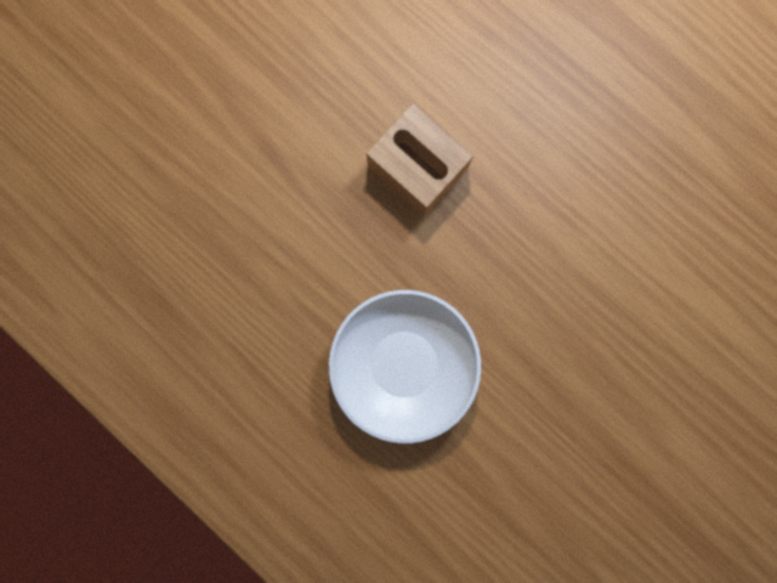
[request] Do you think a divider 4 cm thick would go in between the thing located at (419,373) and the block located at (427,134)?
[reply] yes
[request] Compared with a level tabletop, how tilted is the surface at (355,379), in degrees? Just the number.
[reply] 30
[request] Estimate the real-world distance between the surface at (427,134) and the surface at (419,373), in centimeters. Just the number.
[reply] 19
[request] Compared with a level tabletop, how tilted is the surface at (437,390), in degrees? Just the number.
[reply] 23
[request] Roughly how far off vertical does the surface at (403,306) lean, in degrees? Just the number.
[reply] 52
